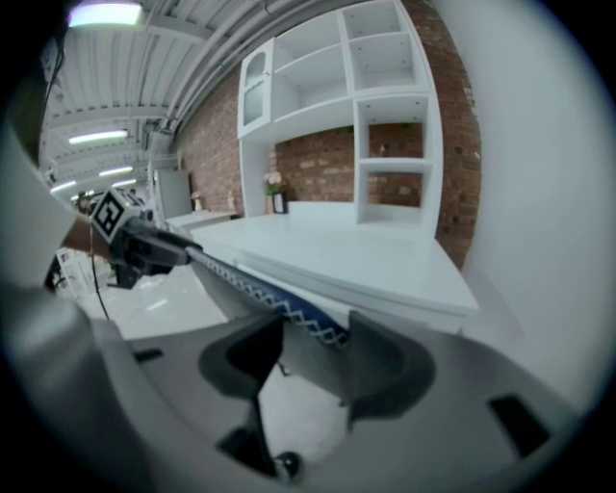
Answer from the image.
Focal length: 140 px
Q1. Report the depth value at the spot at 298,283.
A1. about 285mm

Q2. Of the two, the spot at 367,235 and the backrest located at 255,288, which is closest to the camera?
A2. the backrest located at 255,288

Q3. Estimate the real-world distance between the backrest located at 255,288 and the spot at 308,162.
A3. about 959mm

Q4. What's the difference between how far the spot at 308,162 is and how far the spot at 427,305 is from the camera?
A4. about 711mm

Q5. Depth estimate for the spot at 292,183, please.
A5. about 987mm

